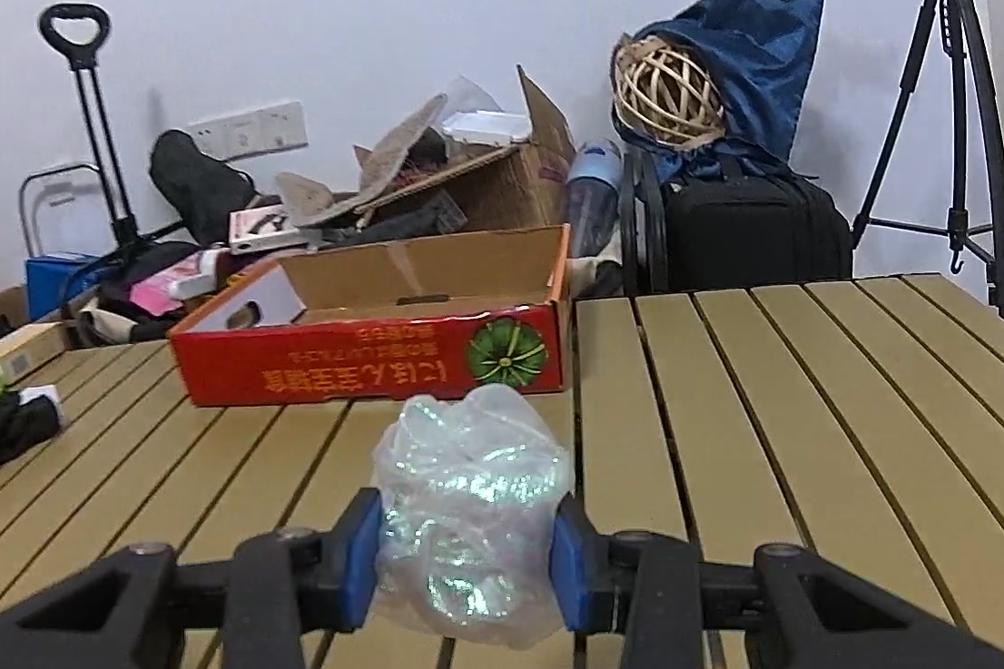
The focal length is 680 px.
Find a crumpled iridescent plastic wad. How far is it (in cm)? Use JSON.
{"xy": [467, 517], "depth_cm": 12.6}
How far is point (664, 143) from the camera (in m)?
1.008
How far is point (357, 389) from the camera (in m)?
0.532
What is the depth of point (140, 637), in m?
0.067
